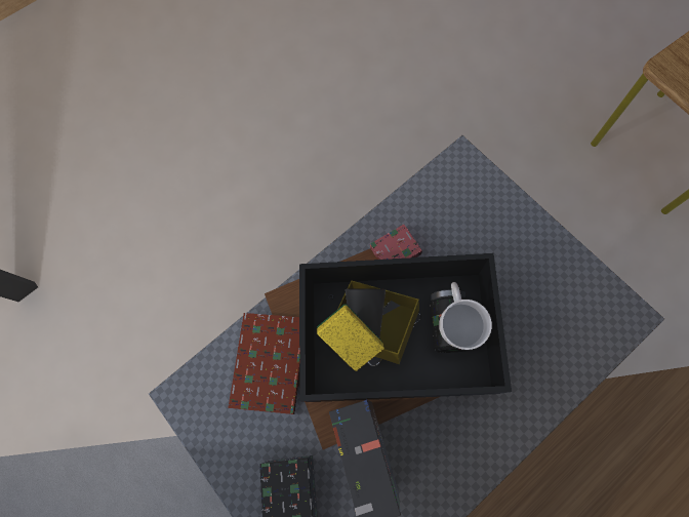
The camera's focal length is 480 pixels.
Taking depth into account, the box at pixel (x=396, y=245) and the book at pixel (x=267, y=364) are 37 centimeters apart.
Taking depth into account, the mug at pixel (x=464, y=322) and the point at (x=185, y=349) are 126 centimeters apart.
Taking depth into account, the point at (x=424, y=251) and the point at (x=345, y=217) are 91 centimeters apart.
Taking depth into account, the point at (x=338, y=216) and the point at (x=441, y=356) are 105 centimeters apart.
